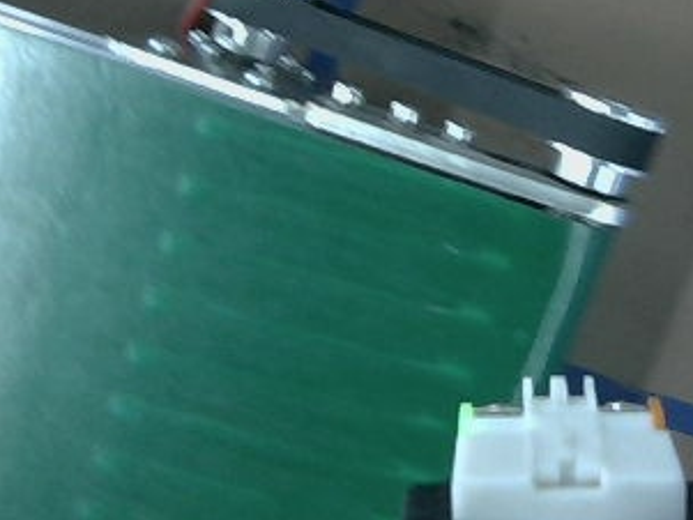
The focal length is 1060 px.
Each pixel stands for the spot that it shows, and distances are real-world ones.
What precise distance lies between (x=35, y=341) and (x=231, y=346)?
49mm

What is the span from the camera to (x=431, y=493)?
0.512ft

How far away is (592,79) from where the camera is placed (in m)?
0.31

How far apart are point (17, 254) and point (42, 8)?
0.09m

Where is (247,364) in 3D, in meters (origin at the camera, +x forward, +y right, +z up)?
(0.273, -0.024, -0.026)

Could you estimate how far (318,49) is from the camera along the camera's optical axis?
0.886 feet

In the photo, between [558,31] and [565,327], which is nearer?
[565,327]

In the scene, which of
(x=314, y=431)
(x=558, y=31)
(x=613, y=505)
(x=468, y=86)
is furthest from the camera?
(x=558, y=31)

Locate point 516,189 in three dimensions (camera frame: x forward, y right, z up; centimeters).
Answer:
(25.3, 4.1, 1.7)

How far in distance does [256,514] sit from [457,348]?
0.07 m

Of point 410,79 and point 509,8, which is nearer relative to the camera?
point 410,79

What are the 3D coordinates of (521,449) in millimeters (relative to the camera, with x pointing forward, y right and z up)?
(156, 25, -28)

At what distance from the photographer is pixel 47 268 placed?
0.900ft

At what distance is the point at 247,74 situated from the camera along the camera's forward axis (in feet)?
0.89

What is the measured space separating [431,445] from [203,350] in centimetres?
6.1

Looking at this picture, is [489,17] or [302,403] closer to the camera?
[302,403]

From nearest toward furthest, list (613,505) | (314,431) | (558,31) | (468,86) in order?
(613,505)
(468,86)
(314,431)
(558,31)

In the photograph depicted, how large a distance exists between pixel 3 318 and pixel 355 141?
9.9cm

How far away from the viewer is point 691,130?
1.001ft

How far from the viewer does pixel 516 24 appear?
0.30 metres

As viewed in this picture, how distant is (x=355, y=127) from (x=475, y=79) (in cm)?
3.1

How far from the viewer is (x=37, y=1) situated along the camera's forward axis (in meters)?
0.33

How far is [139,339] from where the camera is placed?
276 mm
